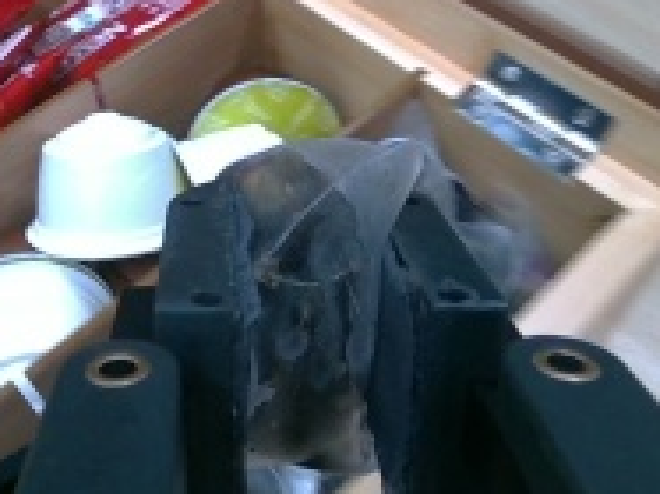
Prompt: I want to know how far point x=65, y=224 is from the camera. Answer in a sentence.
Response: Point x=65, y=224 appears at a camera distance of 0.208 meters.

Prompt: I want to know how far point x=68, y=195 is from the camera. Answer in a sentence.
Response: Point x=68, y=195 appears at a camera distance of 0.207 meters.

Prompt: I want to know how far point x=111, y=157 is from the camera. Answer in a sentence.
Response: Point x=111, y=157 appears at a camera distance of 0.207 meters.

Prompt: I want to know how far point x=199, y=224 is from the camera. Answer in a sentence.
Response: Point x=199, y=224 appears at a camera distance of 0.088 meters.

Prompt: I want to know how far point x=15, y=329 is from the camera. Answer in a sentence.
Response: Point x=15, y=329 appears at a camera distance of 0.193 meters.

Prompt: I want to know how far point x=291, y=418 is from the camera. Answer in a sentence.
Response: Point x=291, y=418 appears at a camera distance of 0.086 meters.

